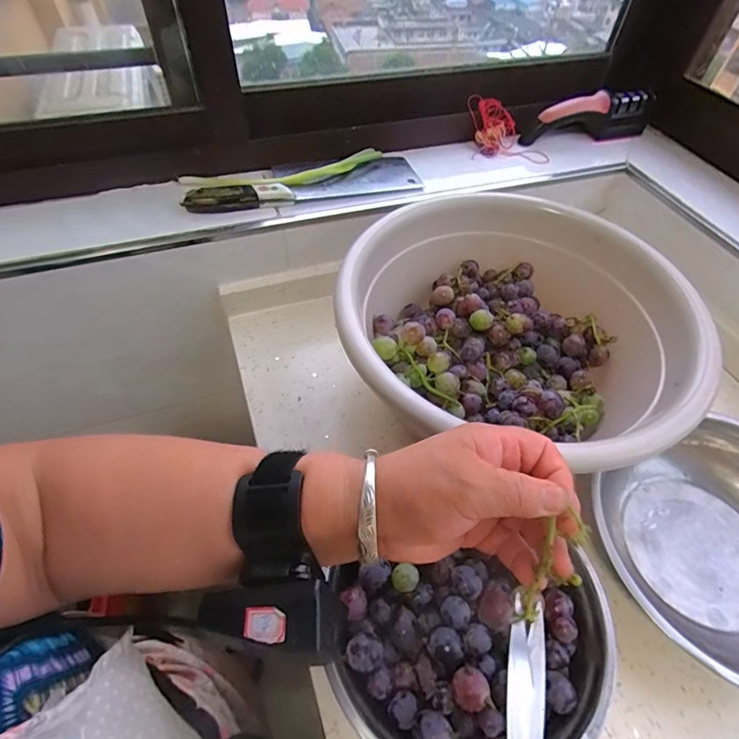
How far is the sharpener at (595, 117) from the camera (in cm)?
66.4
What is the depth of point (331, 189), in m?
0.547
